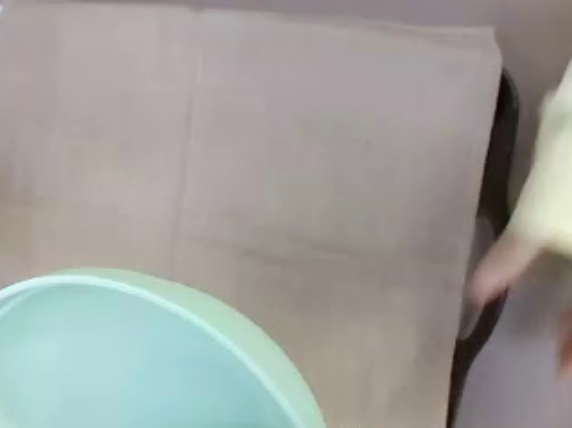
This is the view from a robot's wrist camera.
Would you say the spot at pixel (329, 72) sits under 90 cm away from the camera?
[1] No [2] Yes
2
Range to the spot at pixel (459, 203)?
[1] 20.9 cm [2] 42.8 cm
2
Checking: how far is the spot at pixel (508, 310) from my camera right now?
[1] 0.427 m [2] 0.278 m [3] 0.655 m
1
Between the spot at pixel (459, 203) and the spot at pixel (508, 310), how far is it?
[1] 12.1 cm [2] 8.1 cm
2
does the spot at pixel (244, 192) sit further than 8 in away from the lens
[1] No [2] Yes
2
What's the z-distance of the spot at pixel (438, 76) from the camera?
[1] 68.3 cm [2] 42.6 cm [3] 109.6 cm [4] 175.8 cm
2
